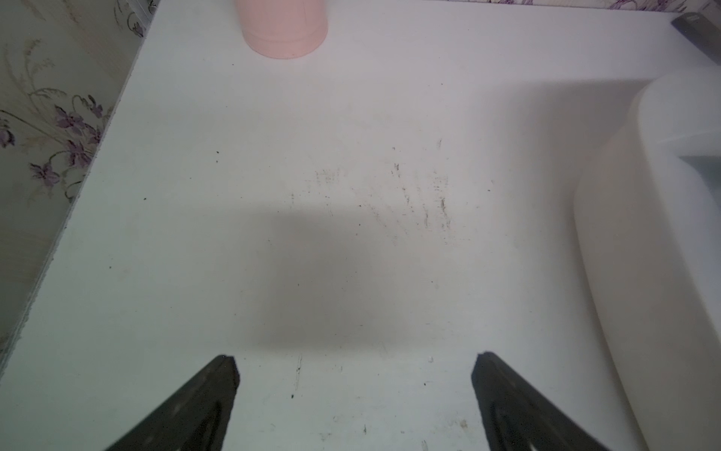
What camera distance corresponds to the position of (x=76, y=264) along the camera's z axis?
185 millimetres

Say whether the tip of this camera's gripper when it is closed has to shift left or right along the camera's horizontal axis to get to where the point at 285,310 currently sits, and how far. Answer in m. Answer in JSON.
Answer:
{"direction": "left", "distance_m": 0.051}

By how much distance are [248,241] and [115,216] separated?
0.110m

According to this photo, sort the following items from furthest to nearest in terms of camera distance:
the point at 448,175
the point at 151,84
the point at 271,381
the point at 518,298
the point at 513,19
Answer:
the point at 513,19 → the point at 151,84 → the point at 448,175 → the point at 518,298 → the point at 271,381

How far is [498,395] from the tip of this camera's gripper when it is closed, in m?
0.047

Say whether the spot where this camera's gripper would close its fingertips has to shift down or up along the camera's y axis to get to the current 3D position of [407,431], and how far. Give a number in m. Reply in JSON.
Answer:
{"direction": "down", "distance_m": 0.070}

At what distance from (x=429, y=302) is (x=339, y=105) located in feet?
0.608

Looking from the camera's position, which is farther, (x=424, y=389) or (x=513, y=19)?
(x=513, y=19)

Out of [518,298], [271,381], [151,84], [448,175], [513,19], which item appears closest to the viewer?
[271,381]

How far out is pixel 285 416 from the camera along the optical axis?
15.6 centimetres

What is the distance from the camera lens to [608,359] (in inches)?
6.75

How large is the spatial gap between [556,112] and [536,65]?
6.4 cm

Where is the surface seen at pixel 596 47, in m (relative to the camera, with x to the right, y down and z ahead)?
(0.275, -0.188, 0.289)

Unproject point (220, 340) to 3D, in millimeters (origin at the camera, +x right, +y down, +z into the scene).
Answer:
(-92, 74, 170)

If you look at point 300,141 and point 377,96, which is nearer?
point 300,141

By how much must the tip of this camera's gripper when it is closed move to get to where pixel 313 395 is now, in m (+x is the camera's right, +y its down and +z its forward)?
(-0.028, 0.052, 0.065)

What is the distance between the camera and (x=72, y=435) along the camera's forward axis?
0.150 metres

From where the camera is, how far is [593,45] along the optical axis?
0.291 metres

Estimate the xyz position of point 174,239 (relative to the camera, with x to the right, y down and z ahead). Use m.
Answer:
(-0.141, 0.012, 0.194)

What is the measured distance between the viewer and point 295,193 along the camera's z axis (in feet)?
0.689

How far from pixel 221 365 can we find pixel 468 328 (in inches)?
6.08

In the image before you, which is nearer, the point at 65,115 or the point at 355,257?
the point at 355,257

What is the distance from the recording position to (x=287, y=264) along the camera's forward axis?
0.189m

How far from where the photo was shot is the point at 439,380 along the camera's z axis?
0.540ft

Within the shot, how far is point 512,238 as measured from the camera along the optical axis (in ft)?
0.656

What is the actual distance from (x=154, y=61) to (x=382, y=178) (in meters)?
0.263

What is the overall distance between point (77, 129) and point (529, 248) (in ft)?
1.464
